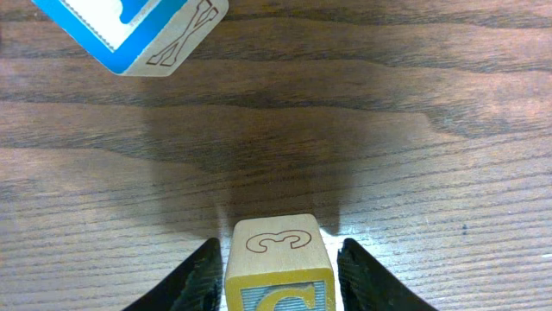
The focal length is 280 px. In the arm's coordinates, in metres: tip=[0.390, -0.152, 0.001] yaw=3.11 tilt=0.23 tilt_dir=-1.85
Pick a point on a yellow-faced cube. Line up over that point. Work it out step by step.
Yellow-faced cube: pixel (279, 269)
Spot straight below the gripper: (274, 255)
Gap right in the picture: about 0.000 m
Gap up in the picture: about 0.009 m (as if seen from straight overhead; perspective puts the point's pixel below the landing spot)
Picture right, in the arm's axes = (cos(yaw), sin(yaw)) = (cos(3.11), sin(3.11)) = (-1.000, 0.032)
Picture up, in the arm's axes = (-sin(yaw), cos(yaw)) = (-0.032, -1.000)
Move = gap right * picture right + gap up * picture up = 0.000 * (-1.000, 0.032) + 0.009 * (-0.032, -1.000) = (0.000, -0.009) m
New position = tip + move = (0.390, -0.152) + (0.000, -0.009) = (0.390, -0.161) m
Length of the move = sqrt(0.000^2 + (-0.009)^2) = 0.009 m
Lined up already (within 0.02 m)? 0.009 < 0.02, so yes
